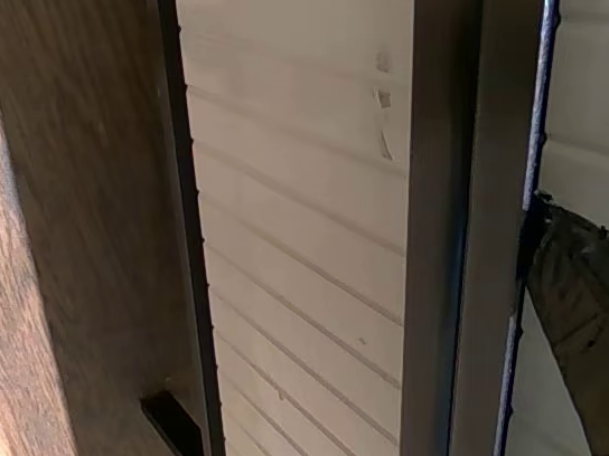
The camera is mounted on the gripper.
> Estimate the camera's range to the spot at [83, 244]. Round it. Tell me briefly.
39 cm.
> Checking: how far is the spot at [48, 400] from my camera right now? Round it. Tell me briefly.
Roughly 41 cm.
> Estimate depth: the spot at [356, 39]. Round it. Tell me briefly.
About 17 cm.
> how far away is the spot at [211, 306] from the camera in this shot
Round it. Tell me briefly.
Maybe 30 cm.
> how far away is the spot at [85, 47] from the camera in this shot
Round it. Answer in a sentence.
The camera is 35 cm from the spot at [85, 47].
